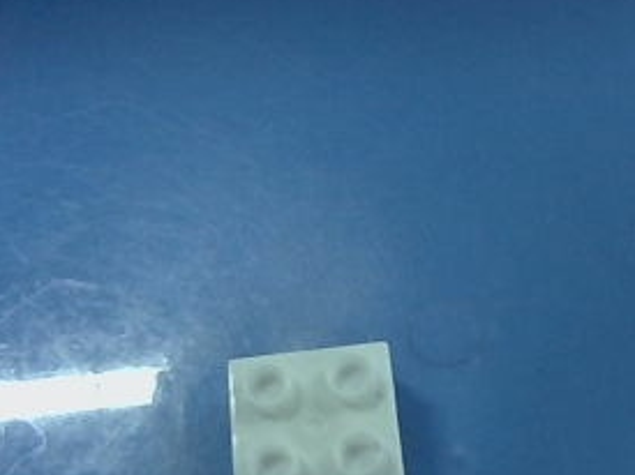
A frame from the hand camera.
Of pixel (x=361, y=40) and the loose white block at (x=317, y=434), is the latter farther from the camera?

No

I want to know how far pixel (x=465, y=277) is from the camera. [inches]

From the lens, pixel (x=465, y=277) is about 9.4 in away.

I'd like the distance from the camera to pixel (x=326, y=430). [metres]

The depth of pixel (x=326, y=430) is 0.205 m.

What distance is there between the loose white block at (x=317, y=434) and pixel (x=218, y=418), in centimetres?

Between the loose white block at (x=317, y=434) and pixel (x=218, y=418), the distance is 3.3 cm.

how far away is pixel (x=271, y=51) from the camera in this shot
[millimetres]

Pixel (x=271, y=51) lies at roughly 275 mm from the camera.

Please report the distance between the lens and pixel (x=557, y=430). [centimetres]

In this image, the depth of pixel (x=557, y=430) is roughly 22.1 cm.

